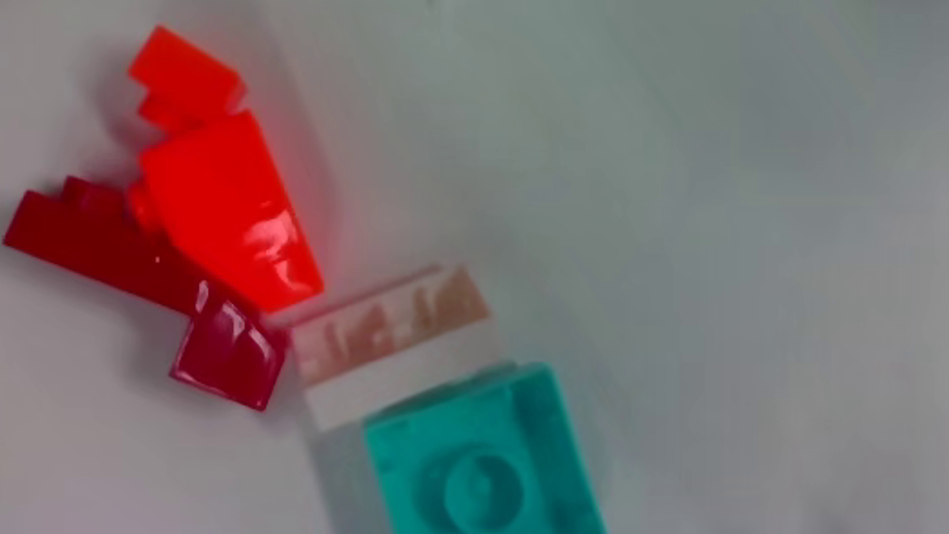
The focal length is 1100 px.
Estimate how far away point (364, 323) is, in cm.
18.1
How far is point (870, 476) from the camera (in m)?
0.189
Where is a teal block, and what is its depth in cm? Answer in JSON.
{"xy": [486, 473], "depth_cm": 17.6}
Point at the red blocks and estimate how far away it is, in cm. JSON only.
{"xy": [205, 212], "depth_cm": 17.2}
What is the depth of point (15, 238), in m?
0.170
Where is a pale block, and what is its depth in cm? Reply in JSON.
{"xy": [384, 328], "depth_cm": 18.0}
